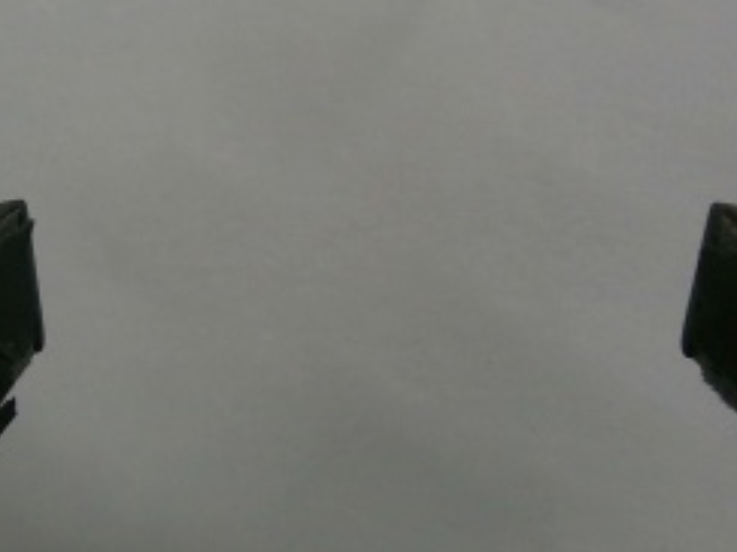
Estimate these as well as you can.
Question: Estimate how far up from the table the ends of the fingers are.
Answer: I'd estimate 2.8 inches.

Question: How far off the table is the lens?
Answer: It's 6.9 inches up.

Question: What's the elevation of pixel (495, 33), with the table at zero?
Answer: It's 0.0 inches up.

